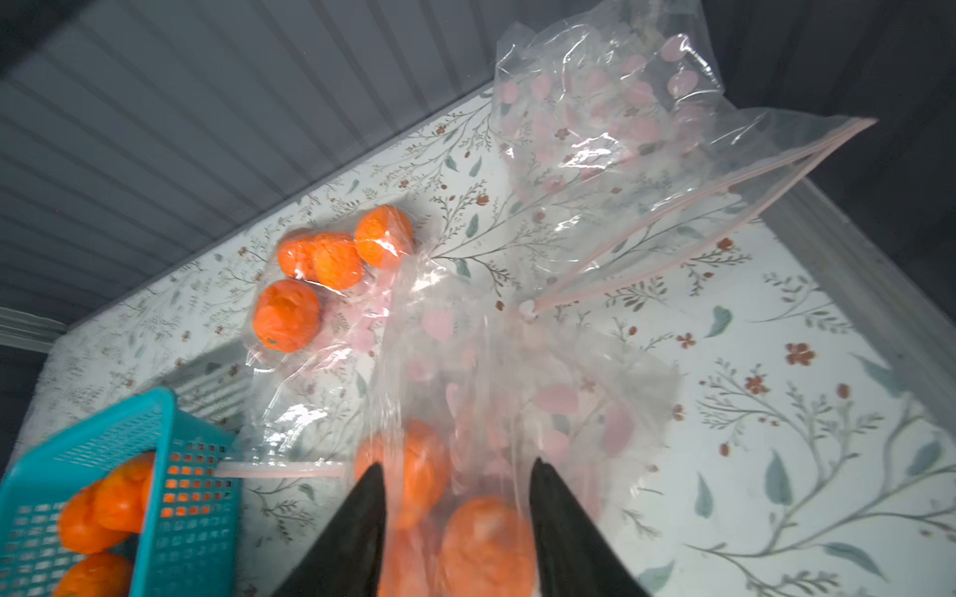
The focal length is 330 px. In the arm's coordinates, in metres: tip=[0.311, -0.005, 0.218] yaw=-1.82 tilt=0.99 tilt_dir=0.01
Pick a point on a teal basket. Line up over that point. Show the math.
Teal basket: at (190, 527)
Where the gripper would land: (557, 482)
Gap right in the image ≈ -0.324 m
Gap up in the image ≈ -0.040 m
Image right, in the arm's axes = (cos(yaw), sin(yaw)) = (cos(-1.82), sin(-1.82)) = (-0.247, -0.969)
Image up, in the arm's axes = (-sin(yaw), cos(yaw)) = (0.969, -0.247)
Move = gap right × image right + gap up × image up = -0.324 × (-0.247, -0.969) + (-0.040) × (0.969, -0.247) = (0.041, 0.324) m
Target = tip + move = (0.311, -0.005) + (0.041, 0.324) = (0.352, 0.319) m
Length of the move = √(0.041² + 0.324²) = 0.327 m
Already lined up (within 0.02 m)? 0.327 ≥ 0.02, so no
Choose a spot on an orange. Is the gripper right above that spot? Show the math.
Orange: at (287, 322)
Where the gripper would land: (557, 482)
Gap right in the image ≈ -0.269 m
Gap up in the image ≈ 0.142 m
Image right, in the arm's axes = (cos(yaw), sin(yaw)) = (cos(-1.82), sin(-1.82)) = (-0.247, -0.969)
Image up, in the arm's axes = (-sin(yaw), cos(yaw)) = (0.969, -0.247)
Move = gap right × image right + gap up × image up = -0.269 × (-0.247, -0.969) + 0.142 × (0.969, -0.247) = (0.204, 0.226) m
Target = tip + move = (0.311, -0.005) + (0.204, 0.226) = (0.515, 0.221) m
Length of the move = √(0.204² + 0.226²) = 0.304 m
Lined up (within 0.02 m)? 0.304 ≥ 0.02, so no
